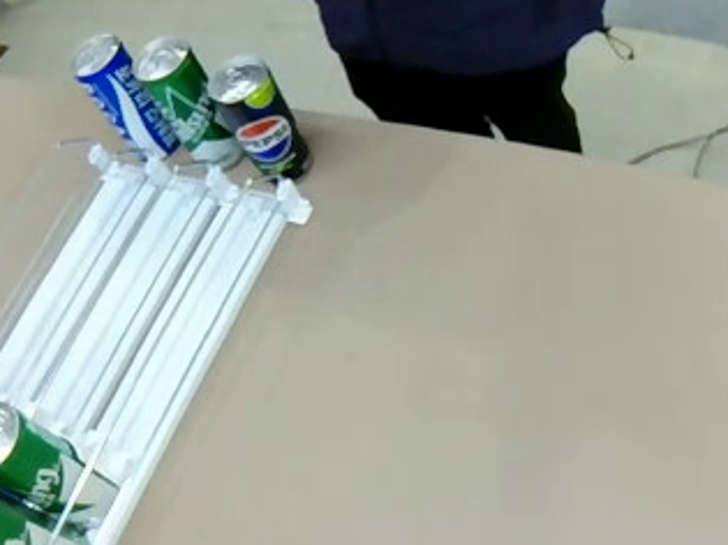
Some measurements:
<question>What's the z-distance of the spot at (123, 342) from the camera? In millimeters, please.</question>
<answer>692 mm.</answer>
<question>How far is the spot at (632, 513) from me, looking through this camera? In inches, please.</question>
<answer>20.2 in.</answer>
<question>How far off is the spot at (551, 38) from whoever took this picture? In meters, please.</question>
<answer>0.916 m.</answer>
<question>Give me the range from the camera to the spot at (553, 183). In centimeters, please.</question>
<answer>65.8 cm.</answer>
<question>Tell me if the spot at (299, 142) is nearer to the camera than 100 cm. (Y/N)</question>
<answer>Y.</answer>
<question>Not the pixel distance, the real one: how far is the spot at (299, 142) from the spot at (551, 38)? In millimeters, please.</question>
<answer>364 mm.</answer>
